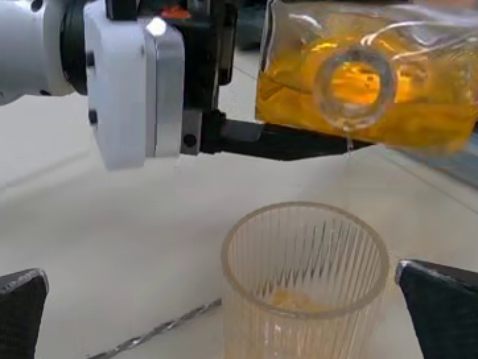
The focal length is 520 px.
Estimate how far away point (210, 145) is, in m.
0.24
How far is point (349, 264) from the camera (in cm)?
22.7
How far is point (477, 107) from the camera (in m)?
0.20
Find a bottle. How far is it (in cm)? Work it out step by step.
Location: (378, 73)
Opposite edges: (364, 140), (389, 4)
Apparent size = √((389 − 364)² + (140 − 4)²) = 138 px
Actual size ≈ 5.1 cm
Distance from the camera = focal length × actual size ÷ apparent size = 520 × 5.1 ÷ 138 = 19.2 cm
